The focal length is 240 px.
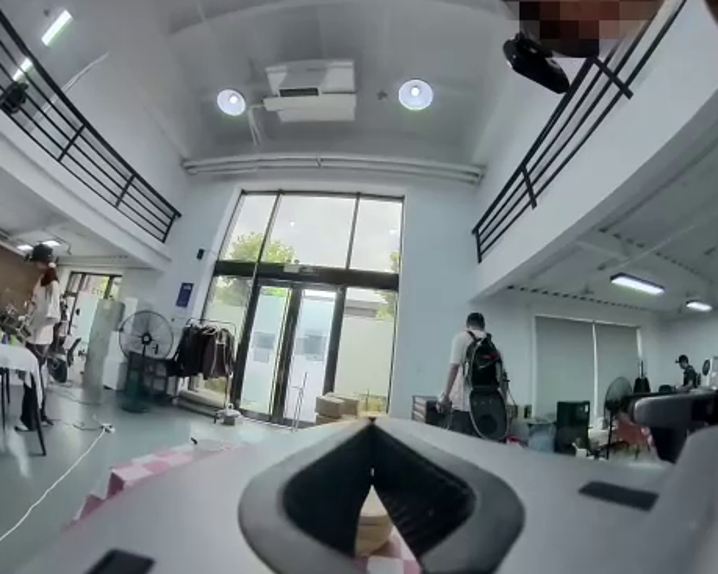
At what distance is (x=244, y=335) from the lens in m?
3.84

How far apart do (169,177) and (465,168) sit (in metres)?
5.97

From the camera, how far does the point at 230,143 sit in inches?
189.37

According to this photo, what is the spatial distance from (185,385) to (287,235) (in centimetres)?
337.1

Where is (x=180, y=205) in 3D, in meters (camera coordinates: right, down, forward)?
(-4.024, -1.878, 4.521)

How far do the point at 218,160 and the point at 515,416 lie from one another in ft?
23.82

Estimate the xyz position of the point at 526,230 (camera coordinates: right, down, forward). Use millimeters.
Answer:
(1832, -641, 2243)

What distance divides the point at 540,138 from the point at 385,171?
2.76m

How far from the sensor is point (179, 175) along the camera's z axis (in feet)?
14.10

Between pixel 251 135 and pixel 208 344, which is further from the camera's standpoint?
pixel 251 135

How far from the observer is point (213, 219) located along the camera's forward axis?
4.39 metres

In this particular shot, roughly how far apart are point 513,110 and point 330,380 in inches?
201.43

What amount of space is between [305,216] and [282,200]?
0.73 m

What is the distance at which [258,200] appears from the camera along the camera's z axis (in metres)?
4.83

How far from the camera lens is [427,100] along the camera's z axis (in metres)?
3.00

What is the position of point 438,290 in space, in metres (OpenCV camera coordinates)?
(1.288, 0.044, 3.695)

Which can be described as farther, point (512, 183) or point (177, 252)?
point (177, 252)

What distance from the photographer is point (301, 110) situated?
360.7cm

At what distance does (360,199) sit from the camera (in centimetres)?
462.0

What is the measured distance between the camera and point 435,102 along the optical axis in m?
3.68
